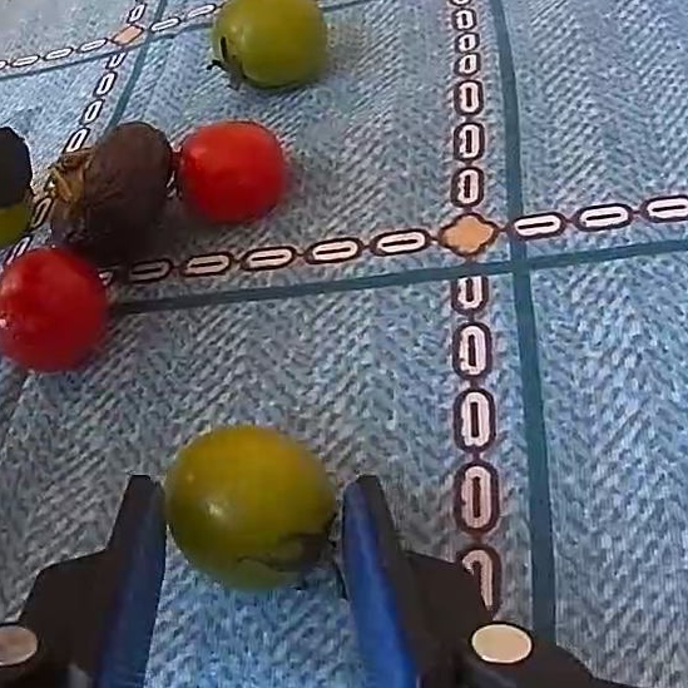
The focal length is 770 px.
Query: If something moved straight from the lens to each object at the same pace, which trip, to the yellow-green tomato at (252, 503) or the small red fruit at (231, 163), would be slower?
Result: The small red fruit
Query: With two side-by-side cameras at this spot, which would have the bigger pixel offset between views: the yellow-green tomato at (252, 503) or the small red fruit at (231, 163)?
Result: The yellow-green tomato
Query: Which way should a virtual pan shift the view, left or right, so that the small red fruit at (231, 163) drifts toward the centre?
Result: Left
